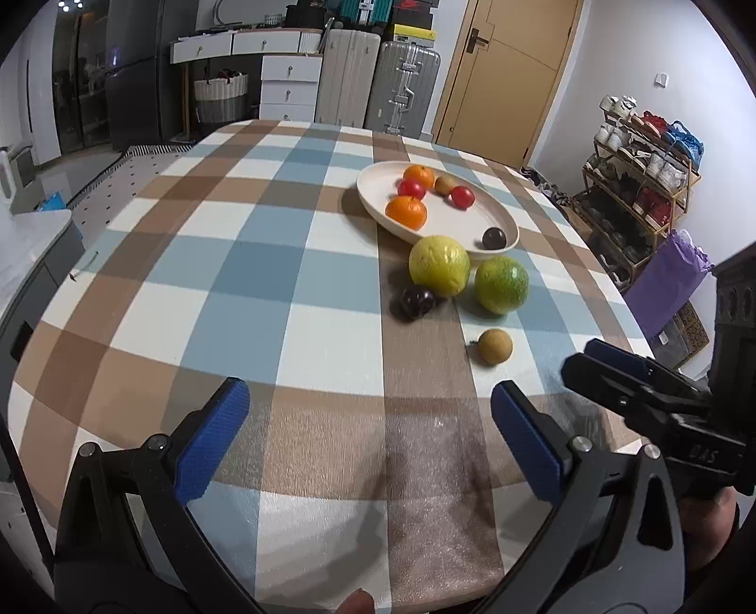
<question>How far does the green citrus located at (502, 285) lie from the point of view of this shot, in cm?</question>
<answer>21.0 centimeters</answer>
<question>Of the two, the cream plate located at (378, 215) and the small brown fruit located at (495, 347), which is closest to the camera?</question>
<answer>the small brown fruit</answer>
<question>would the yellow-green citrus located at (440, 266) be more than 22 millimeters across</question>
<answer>yes</answer>
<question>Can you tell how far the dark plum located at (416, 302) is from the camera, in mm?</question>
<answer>208 millimeters</answer>
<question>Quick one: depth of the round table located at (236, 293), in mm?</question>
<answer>203 millimeters</answer>
